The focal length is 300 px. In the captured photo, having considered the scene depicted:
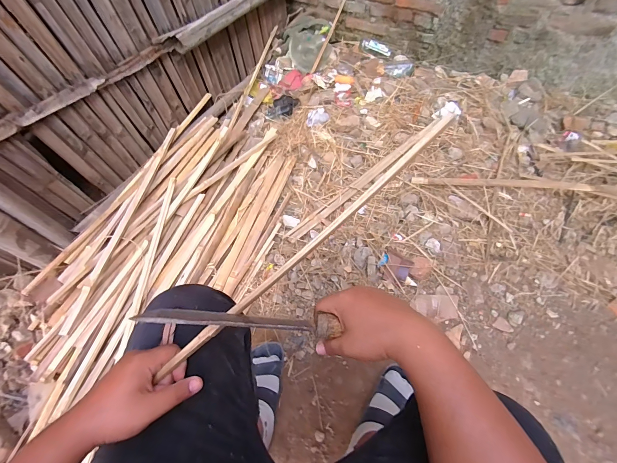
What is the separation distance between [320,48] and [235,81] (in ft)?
1.38

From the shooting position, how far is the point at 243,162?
104.1 centimetres

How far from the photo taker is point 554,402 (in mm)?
694

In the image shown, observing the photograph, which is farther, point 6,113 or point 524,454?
point 6,113

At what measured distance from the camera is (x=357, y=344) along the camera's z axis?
0.34 metres

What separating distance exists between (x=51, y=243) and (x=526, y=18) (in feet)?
5.89

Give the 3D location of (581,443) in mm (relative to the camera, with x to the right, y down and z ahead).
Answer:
(587, 454, 640)

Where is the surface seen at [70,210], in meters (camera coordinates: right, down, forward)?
(-0.706, -0.063, 0.899)

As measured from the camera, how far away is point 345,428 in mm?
711

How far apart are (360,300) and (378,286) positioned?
52.3 centimetres

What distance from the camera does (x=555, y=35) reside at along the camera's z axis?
1.09 m

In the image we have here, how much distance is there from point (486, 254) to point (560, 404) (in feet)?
1.25

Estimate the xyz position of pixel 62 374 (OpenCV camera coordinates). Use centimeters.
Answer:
(-59.7, 34.6, 74.6)

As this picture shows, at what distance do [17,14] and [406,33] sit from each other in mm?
1333

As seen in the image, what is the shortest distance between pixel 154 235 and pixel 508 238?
1.05 m

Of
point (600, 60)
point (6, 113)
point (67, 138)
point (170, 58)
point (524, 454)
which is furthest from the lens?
point (600, 60)

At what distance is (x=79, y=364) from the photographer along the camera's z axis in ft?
2.40

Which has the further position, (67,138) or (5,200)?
(67,138)

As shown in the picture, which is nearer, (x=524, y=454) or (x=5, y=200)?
(x=524, y=454)

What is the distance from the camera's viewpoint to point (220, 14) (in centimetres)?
103.0

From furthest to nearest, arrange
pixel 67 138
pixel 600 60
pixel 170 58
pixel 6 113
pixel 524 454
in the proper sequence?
1. pixel 600 60
2. pixel 170 58
3. pixel 67 138
4. pixel 6 113
5. pixel 524 454

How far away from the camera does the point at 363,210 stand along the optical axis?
3.175 ft

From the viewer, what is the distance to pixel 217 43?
1142 mm
